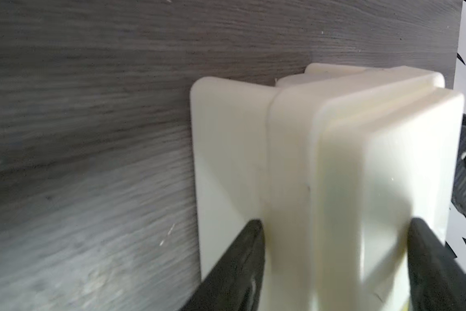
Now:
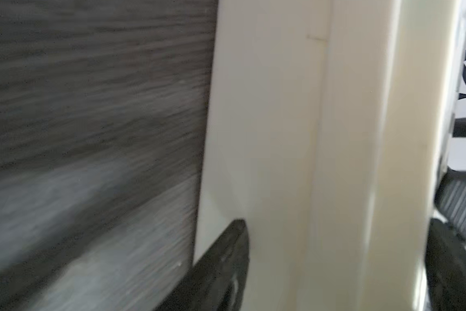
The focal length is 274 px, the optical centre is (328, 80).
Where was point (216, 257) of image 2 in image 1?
on the gripper
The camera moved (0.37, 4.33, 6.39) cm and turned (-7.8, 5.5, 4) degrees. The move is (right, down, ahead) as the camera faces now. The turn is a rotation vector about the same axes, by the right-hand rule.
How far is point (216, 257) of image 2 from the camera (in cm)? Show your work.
Match in image 1: it moves with the camera, so can't triangulate
Depth by eye ≈ 7.5 cm
